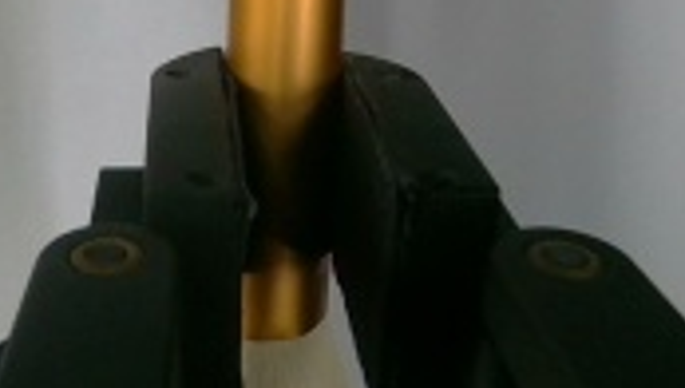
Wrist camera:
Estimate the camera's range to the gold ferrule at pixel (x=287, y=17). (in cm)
7.9 cm
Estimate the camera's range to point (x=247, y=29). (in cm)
8.1 cm
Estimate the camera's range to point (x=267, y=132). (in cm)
8.6 cm
